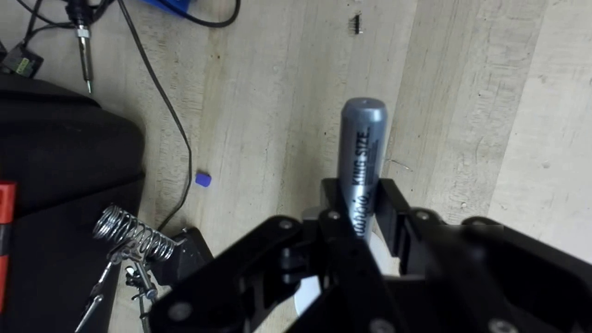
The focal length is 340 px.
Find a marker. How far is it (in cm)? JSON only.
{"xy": [363, 143], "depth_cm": 15.0}
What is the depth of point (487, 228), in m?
0.117
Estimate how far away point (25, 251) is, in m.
0.233
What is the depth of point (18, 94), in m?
0.260
